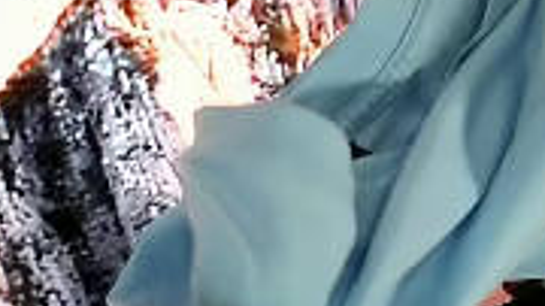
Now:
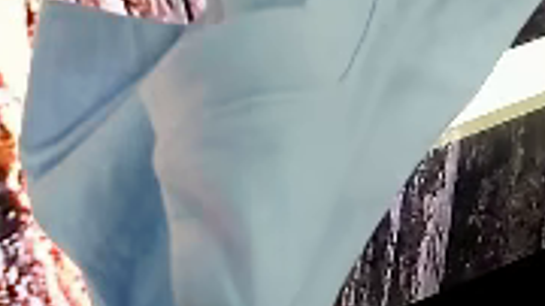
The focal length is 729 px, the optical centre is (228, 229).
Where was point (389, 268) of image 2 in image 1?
out of view
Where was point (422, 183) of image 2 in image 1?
hidden
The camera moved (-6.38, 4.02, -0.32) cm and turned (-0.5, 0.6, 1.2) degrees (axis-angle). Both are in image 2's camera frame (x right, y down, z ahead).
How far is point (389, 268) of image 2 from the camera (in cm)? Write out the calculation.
Same point in image 1: out of view, so can't triangulate
Estimated depth ≈ 34.6 cm
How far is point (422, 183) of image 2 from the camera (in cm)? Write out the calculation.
Same point in image 1: hidden, so can't triangulate
Estimated depth ≈ 33.5 cm
